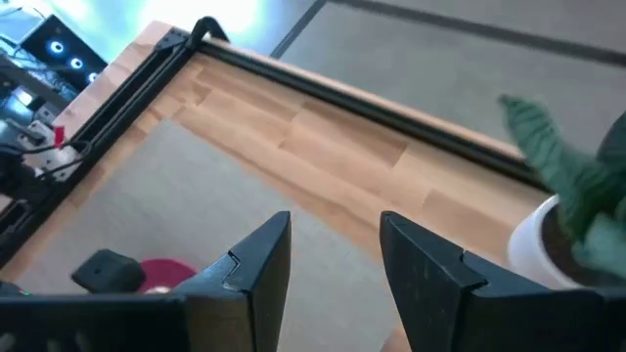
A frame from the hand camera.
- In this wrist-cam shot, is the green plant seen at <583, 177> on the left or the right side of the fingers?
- Right
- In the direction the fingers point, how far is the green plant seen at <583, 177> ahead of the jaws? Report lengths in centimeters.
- About 10.1cm
